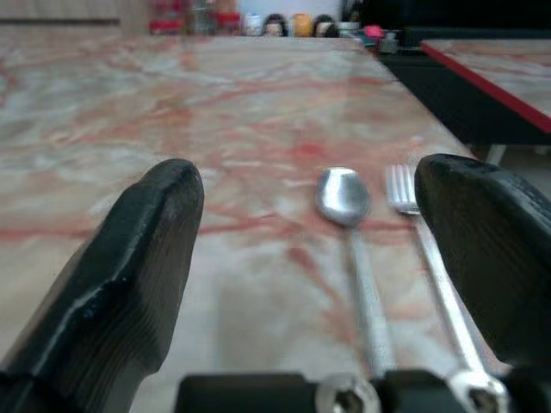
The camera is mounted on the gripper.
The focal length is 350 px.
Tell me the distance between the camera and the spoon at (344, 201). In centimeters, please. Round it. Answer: 25 cm
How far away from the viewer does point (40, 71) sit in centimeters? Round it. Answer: 57 cm
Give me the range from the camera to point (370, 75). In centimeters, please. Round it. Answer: 57 cm
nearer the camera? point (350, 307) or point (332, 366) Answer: point (332, 366)
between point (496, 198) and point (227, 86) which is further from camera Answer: point (227, 86)
